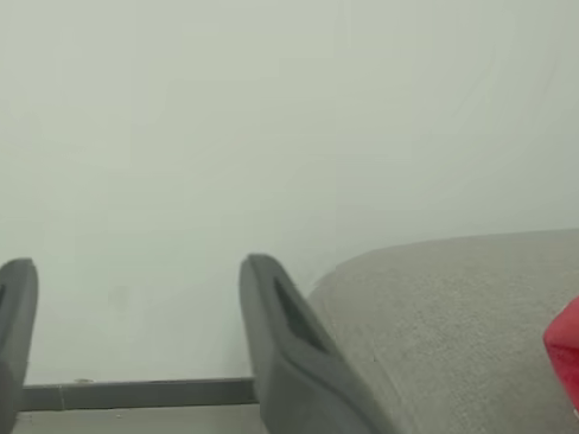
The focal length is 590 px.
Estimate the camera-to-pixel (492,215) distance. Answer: Maybe 0.851 m.
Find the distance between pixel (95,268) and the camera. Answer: 0.791 m.
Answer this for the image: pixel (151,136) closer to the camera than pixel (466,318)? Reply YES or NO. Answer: NO.
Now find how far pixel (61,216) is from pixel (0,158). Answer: Roughly 0.109 m in a straight line.
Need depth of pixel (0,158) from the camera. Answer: Depth: 0.710 m.
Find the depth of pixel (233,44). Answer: Somewhere near 0.714 m.
